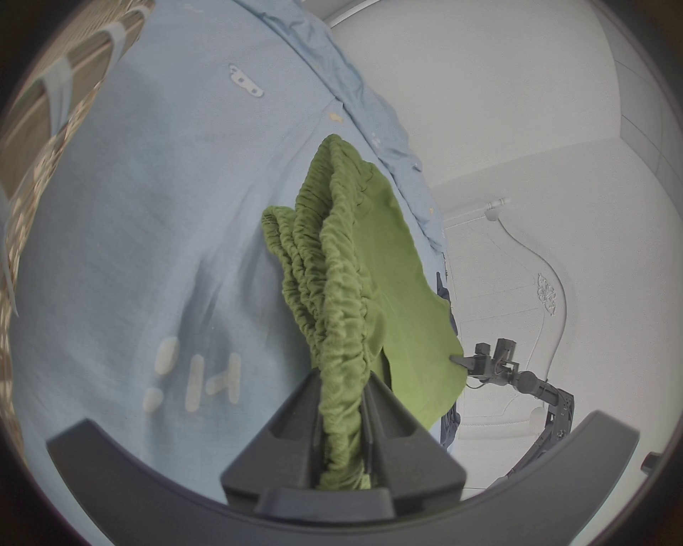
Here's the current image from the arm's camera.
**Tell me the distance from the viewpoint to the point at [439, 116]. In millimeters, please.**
995 millimeters.

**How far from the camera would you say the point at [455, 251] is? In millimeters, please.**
1082 millimeters.

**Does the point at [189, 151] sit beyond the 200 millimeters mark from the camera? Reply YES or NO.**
NO.

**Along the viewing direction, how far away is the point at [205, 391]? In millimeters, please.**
65 millimeters.

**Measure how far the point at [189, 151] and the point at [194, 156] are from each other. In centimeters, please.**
0.5 centimeters.

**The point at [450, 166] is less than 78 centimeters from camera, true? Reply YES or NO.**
NO.

